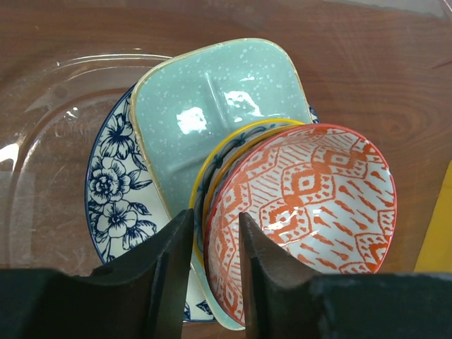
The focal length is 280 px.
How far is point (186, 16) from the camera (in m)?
0.258
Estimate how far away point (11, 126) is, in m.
0.213
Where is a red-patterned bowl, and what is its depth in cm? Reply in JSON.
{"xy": [316, 186], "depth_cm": 18.4}
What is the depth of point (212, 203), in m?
0.134
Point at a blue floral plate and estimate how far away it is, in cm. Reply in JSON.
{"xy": [124, 210], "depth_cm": 20.2}
